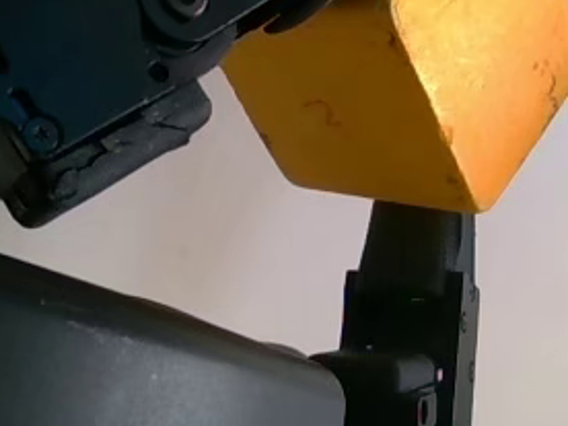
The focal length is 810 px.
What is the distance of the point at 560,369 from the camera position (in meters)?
0.432

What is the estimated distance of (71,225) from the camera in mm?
295

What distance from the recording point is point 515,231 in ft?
1.202

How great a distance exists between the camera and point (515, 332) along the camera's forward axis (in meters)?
0.405

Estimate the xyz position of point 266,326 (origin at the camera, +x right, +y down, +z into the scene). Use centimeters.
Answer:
(-0.8, 4.9, 35.4)

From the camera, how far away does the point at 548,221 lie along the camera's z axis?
368mm

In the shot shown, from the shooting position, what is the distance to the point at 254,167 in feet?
1.013

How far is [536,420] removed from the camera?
1.474 feet

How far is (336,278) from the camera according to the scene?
0.352 m

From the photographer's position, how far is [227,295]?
33.8 cm

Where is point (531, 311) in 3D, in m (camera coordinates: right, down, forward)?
(0.122, 0.048, 0.400)

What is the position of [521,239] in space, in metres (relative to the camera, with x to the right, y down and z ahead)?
(0.108, 0.012, 0.370)
